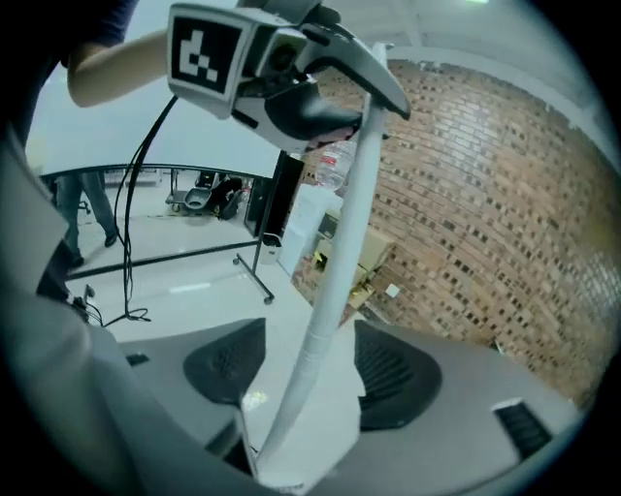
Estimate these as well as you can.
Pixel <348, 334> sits 103.3 cm from the camera.
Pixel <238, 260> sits 124.7 cm from the camera.
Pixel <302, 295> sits 123.6 cm from the camera.
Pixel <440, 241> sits 83.8 cm from the camera.
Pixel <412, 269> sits 98.4 cm from the camera.
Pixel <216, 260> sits 119.7 cm from the camera.
